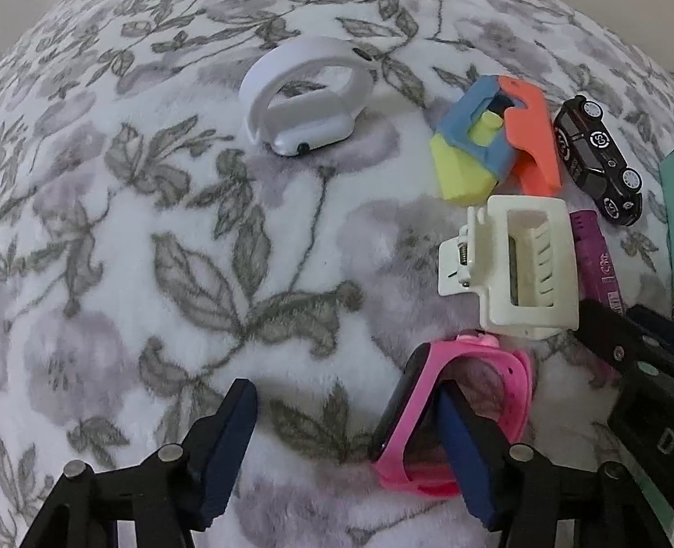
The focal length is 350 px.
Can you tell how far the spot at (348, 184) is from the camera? 146 mm.
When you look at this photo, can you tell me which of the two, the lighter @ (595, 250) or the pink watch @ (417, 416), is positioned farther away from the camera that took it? The lighter.
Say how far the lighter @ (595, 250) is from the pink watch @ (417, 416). 114 mm.
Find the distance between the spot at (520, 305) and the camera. 109 mm.
